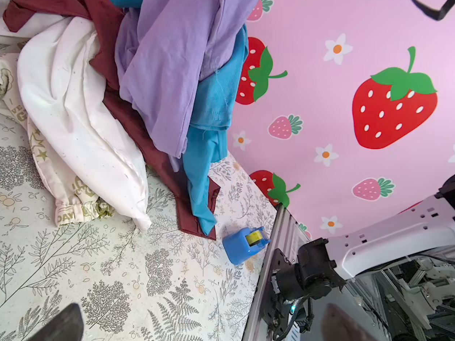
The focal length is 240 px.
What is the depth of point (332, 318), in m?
0.086
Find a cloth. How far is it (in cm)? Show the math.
Position in the image: (62, 88)
Endpoints: (45, 30), (110, 204)
Size in pixels = sqrt((110 - 45)^2 + (204 - 30)^2) = 186 px
Actual size ≈ 23.8 cm
Distance = focal length * actual size / size in pixels = 240 * 23.8 / 186 = 30.7 cm
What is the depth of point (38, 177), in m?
0.330
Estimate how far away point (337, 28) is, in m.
0.583
